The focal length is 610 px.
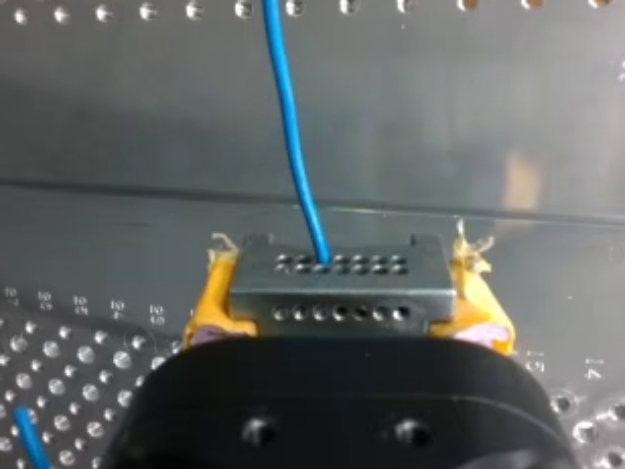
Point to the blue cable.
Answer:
(291, 120)

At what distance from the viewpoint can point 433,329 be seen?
0.118 m

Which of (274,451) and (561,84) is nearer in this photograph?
(274,451)

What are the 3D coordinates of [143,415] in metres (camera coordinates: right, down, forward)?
(-0.021, 0.023, 0.078)

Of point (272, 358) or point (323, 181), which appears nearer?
point (272, 358)

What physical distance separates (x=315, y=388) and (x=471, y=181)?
14.8 centimetres

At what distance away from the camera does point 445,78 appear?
206 mm

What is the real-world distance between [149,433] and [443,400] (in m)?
0.036

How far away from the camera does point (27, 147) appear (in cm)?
27.3

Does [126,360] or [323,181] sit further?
[126,360]

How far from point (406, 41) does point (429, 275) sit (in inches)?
4.54

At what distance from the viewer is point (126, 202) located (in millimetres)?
263

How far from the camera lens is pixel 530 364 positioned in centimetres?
22.0

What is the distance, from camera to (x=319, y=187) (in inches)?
9.10

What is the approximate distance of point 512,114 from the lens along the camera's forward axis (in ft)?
0.661

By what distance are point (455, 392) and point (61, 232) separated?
0.241m

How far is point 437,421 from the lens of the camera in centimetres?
7.3

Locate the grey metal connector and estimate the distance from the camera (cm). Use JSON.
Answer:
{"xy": [337, 283], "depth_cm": 11.7}

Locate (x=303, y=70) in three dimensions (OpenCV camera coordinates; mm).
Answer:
(-3, -60, 222)
